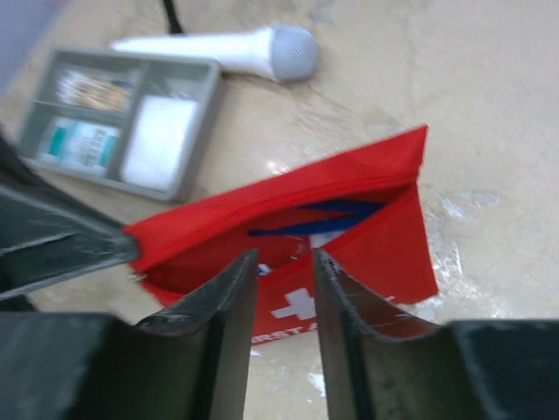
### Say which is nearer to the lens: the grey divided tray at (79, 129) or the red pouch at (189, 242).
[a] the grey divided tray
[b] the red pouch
[b] the red pouch

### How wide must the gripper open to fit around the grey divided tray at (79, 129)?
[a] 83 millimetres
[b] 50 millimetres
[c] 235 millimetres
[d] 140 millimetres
[d] 140 millimetres

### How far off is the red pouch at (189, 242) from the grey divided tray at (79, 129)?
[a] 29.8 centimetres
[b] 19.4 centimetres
[a] 29.8 centimetres

